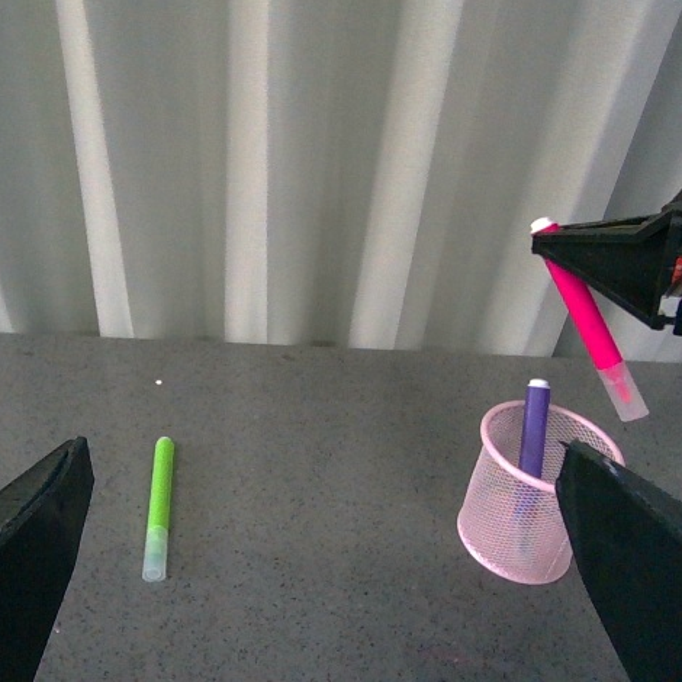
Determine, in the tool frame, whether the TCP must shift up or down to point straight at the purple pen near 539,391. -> Down.
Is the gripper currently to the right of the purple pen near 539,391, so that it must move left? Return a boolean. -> False
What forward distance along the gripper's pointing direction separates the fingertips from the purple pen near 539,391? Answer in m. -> About 0.255m.
